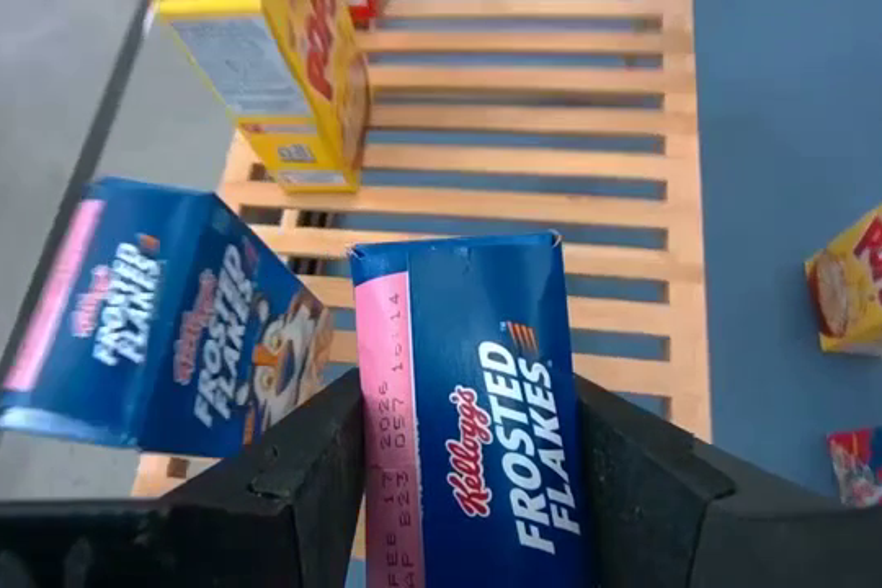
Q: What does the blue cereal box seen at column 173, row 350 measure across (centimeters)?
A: roughly 7.0 centimeters
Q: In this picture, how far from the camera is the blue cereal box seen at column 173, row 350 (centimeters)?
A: roughly 14.0 centimeters
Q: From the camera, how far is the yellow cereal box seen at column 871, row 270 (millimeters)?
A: roughly 331 millimeters
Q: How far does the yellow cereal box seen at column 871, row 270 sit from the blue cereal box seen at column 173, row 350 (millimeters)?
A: roughly 404 millimeters
